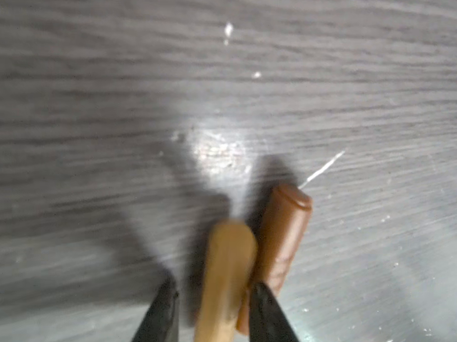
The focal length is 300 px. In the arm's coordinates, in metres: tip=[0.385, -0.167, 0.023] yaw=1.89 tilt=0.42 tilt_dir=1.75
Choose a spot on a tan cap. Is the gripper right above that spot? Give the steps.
Tan cap: pixel (219, 293)
Spot straight below the gripper: (208, 303)
Gap right in the image ≈ 0.002 m
Gap up in the image ≈ 0.008 m
Image right, in the arm's axes = (cos(yaw), sin(yaw)) = (cos(1.89), sin(1.89)) = (-0.314, 0.949)
Image up, in the arm's axes = (-sin(yaw), cos(yaw)) = (-0.949, -0.314)
Move = gap right × image right + gap up × image up = 0.002 × (-0.314, 0.949) + 0.008 × (-0.949, -0.314) = (-0.008, -0.001) m
New position = tip + move = (0.385, -0.167) + (-0.008, -0.001) = (0.377, -0.168) m
Length of the move = √((-0.008)² + (-0.001)²) = 0.008 m
Lined up (within 0.02 m)? 0.008 < 0.02, so yes
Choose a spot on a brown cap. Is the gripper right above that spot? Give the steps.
Brown cap: pixel (281, 240)
Spot straight below the gripper: (208, 303)
Gap right in the image ≈ 0.021 m
Gap up in the image ≈ 0.021 m
Image right, in the arm's axes = (cos(yaw), sin(yaw)) = (cos(1.89), sin(1.89)) = (-0.314, 0.949)
Image up, in the arm's axes = (-sin(yaw), cos(yaw)) = (-0.949, -0.314)
Move = gap right × image right + gap up × image up = 0.021 × (-0.314, 0.949) + 0.021 × (-0.949, -0.314) = (-0.027, 0.013) m
New position = tip + move = (0.385, -0.167) + (-0.027, 0.013) = (0.358, -0.154) m
Length of the move = √((-0.027)² + 0.013²) = 0.030 m
Lined up (within 0.02 m)? 0.030 ≥ 0.02, so no
